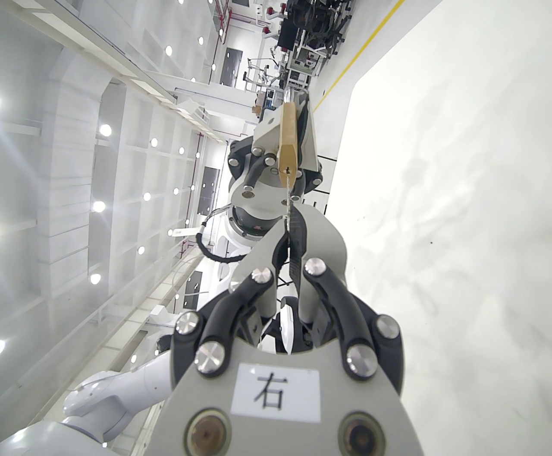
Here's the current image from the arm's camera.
Distance between pixel (452, 83) and pixel (421, 39) please
Measure in meters. Return JSON.
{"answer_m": 0.13}
Which is farther from the spot the photo was taken from, pixel (173, 197) or pixel (274, 14)? Return JSON.
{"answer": "pixel (173, 197)"}
What's the camera depth reading for pixel (452, 83), in meters? Return JSON.
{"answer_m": 0.24}
